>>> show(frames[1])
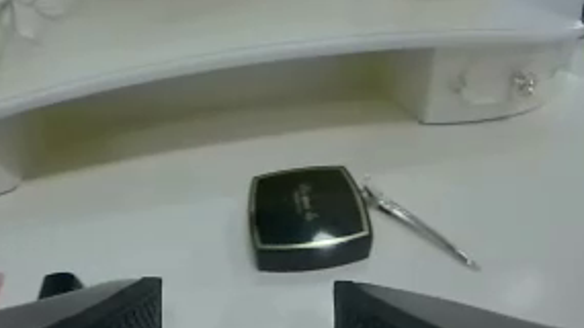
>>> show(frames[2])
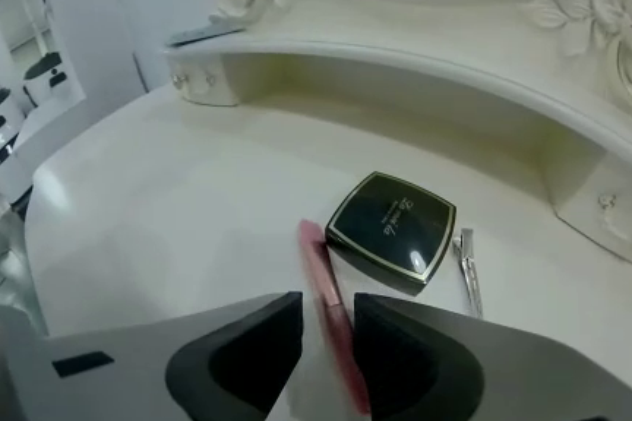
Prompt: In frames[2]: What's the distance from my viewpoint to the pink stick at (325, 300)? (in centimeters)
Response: Roughly 11.2 cm from the viewpoint.

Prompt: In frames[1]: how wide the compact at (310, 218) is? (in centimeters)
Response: Somewhere near 6.7 cm.

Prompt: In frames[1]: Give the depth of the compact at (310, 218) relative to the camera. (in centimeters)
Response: Roughly 16.5 cm.

